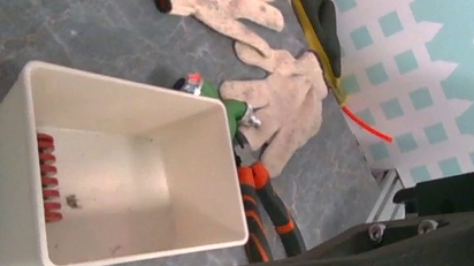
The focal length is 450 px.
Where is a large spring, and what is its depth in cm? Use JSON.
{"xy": [50, 183], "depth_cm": 28.4}
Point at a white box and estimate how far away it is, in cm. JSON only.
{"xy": [150, 187], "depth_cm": 35.4}
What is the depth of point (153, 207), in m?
0.352
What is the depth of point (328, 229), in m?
0.567
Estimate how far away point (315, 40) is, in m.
0.666
